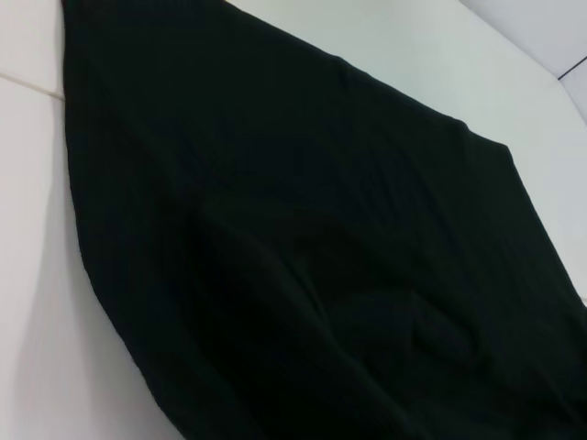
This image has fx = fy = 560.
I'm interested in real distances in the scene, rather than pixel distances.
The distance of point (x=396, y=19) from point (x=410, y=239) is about 377 mm.
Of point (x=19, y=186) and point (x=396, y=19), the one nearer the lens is point (x=19, y=186).
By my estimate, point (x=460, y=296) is 437 mm from the camera.
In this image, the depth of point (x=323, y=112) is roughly 455 mm.
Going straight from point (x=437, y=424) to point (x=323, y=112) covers 249 mm.
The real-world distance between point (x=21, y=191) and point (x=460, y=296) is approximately 322 mm.
